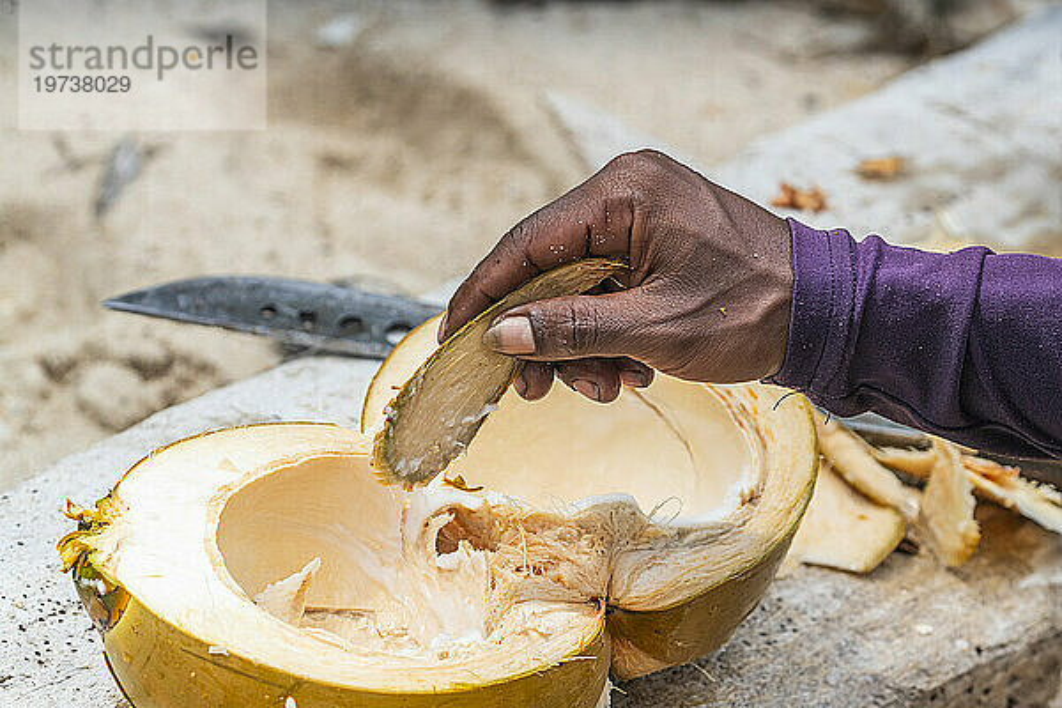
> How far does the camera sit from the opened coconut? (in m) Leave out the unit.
0.830
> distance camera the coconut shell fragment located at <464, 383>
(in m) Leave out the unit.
0.787
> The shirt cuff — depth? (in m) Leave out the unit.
0.773
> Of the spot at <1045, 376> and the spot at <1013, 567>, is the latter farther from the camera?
Yes.
